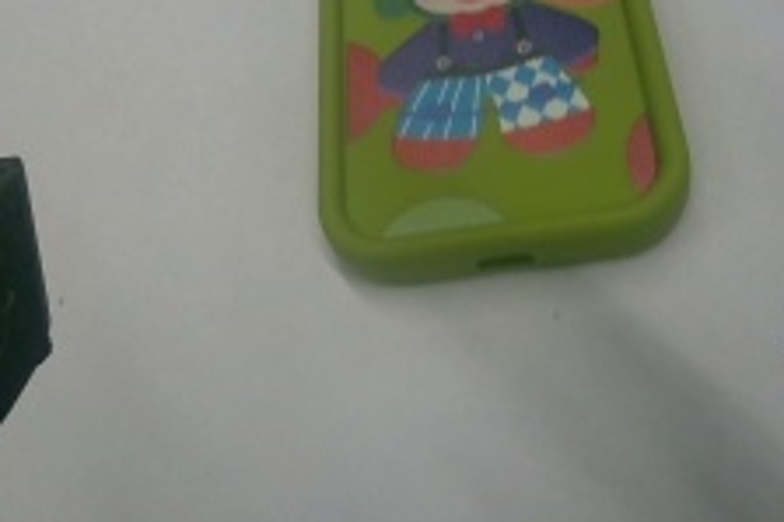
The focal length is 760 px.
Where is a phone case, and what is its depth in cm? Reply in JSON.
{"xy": [505, 152], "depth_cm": 15.8}
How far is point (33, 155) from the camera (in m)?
0.212
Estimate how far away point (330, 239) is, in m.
0.160
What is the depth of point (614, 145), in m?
0.152
